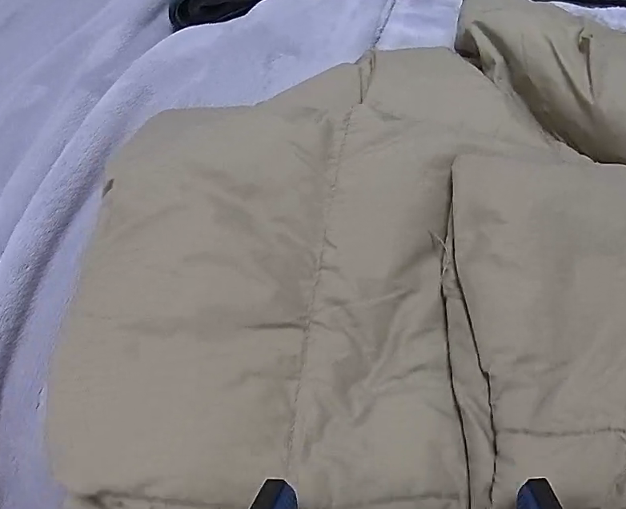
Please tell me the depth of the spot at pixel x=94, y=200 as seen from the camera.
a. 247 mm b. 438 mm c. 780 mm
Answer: a
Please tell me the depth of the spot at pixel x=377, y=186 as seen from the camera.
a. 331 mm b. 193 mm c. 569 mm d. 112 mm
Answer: b
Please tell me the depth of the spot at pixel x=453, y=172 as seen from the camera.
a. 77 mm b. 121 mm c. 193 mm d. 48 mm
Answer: c
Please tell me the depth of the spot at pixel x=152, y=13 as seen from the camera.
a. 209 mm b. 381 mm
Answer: b
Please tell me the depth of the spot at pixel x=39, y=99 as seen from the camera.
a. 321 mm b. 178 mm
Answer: a
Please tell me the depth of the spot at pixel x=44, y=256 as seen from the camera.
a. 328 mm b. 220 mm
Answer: b
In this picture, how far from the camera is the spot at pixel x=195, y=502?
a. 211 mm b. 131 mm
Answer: b
